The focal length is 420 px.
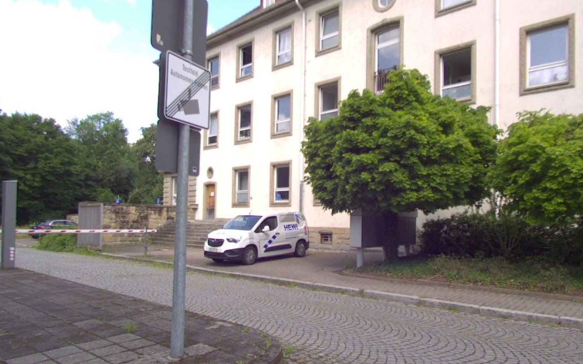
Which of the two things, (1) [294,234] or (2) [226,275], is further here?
(1) [294,234]

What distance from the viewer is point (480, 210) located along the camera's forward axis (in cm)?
1472

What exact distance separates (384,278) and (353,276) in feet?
2.86

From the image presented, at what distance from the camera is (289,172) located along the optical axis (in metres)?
24.8

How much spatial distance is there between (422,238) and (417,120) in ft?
23.8

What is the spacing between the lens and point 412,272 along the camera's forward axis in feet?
36.5

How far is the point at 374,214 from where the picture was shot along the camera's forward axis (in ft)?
40.9

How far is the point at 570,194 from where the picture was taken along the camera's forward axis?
819 centimetres

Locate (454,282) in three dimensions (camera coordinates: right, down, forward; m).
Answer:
(3.88, 2.32, 9.96)

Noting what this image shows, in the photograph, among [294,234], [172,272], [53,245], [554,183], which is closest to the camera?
[554,183]

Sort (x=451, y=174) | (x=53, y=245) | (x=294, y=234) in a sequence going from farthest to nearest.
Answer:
(x=53, y=245)
(x=294, y=234)
(x=451, y=174)

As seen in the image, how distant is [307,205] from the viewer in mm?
20086

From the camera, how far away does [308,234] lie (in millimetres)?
16667

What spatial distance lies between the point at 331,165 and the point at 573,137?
18.9 feet

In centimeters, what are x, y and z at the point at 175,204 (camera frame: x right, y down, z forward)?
(-787, 148, 2859)

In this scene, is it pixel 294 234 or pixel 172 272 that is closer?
pixel 172 272

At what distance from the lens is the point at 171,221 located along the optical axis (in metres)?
24.9

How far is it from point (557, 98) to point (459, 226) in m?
4.96

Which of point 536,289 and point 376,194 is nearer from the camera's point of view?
point 536,289

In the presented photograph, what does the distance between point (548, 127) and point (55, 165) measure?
212ft

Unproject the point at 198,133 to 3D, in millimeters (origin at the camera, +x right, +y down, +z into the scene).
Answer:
(-5872, -2979, 26681)

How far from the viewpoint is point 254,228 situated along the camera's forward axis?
1621cm

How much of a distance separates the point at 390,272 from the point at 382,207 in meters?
1.88
